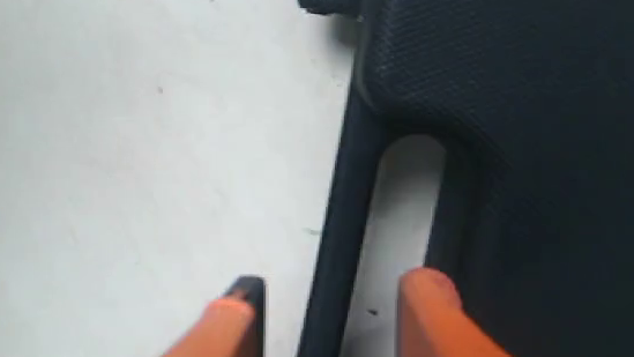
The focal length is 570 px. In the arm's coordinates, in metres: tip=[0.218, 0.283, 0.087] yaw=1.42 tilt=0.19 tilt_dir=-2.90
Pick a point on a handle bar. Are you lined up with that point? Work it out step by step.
Handle bar: at (335, 212)
Spot straight below the gripper: (343, 246)
Offset right in the picture ≈ -0.002 m
Offset up in the picture ≈ 0.010 m
Picture right, in the arm's axes = (cos(yaw), sin(yaw)) = (cos(1.42), sin(1.42)) = (0.150, 0.989)
Picture up, in the arm's axes = (-sin(yaw), cos(yaw)) = (-0.989, 0.150)
Move = offset right × picture right + offset up × picture up = -0.002 × (0.150, 0.989) + 0.010 × (-0.989, 0.150) = (-0.010, 0.000) m
New position = tip + move = (0.218, 0.283) + (-0.010, 0.000) = (0.208, 0.283) m
Distance to move = √((-0.010)² + 0.000²) = 0.010 m
Lined up (within 0.02 m)? 0.010 < 0.02, so yes
